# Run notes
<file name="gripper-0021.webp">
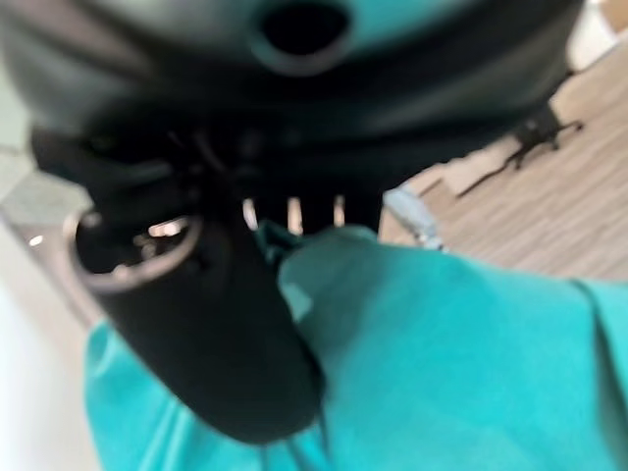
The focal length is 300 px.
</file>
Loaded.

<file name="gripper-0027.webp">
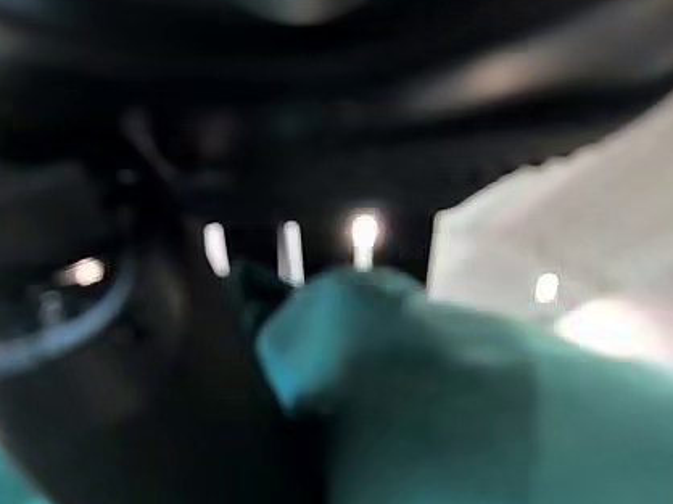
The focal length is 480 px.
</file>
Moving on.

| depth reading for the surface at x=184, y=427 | 58 mm |
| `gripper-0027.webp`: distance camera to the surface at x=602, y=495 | 66 mm |
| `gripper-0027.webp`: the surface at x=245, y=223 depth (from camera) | 64 mm |
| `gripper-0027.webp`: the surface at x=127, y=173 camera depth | 55 mm |
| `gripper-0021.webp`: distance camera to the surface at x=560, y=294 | 78 mm |
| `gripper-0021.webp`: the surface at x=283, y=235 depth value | 105 mm |
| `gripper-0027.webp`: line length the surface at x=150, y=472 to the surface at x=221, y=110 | 44 mm |
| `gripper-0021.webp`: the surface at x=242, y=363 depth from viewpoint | 65 mm |
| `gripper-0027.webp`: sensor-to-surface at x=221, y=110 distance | 52 mm |
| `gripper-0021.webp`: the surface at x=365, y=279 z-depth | 88 mm |
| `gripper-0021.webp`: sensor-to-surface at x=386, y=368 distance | 78 mm |
